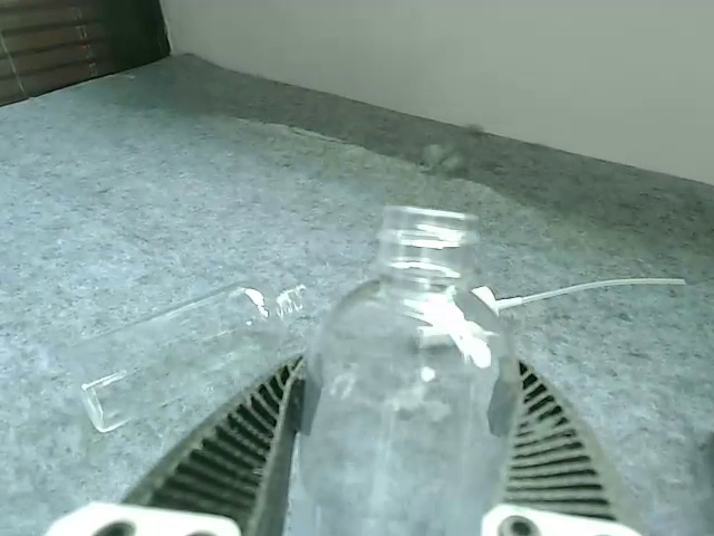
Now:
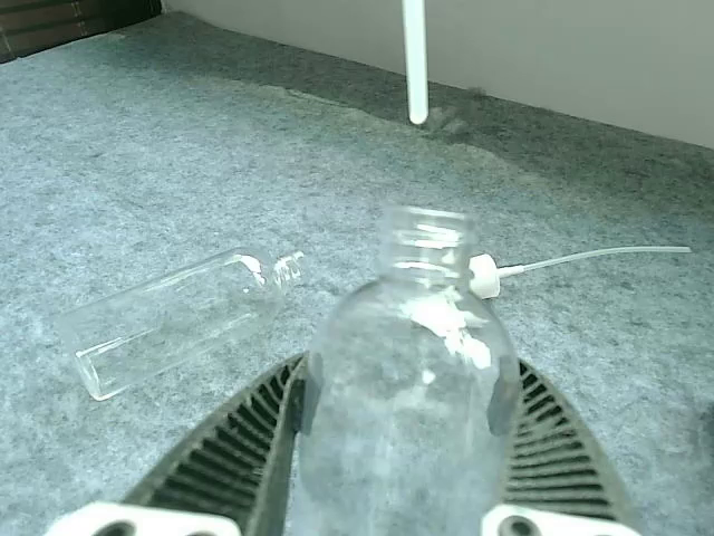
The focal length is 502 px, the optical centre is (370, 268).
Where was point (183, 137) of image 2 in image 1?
[189, 173]
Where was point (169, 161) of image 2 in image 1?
[175, 196]
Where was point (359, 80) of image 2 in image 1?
[360, 119]
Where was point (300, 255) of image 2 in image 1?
[302, 287]
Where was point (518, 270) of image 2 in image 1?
[516, 302]
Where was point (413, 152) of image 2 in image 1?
[413, 187]
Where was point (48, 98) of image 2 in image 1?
[58, 136]
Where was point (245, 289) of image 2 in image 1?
[249, 322]
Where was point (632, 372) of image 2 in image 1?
[630, 403]
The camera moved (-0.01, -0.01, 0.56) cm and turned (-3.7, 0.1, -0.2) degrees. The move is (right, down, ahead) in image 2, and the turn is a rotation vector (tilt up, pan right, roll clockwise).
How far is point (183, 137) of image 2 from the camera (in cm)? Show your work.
Match in image 1: (189, 173)
Lens distortion: small
With the camera's turn undone = (189, 173) rotated by (3.7, -0.1, 0.2) degrees = (186, 138)
Disparity in x = 186 − 183 = 3 px, too small to triangulate
Depth ≈ 41.1 cm
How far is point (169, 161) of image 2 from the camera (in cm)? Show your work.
Match in image 1: (175, 196)
Lens distortion: small
With the camera's turn undone = (175, 196) rotated by (3.7, -0.1, 0.2) degrees = (172, 162)
Disparity in x = 172 − 169 = 3 px, too small to triangulate
Depth ≈ 38.3 cm
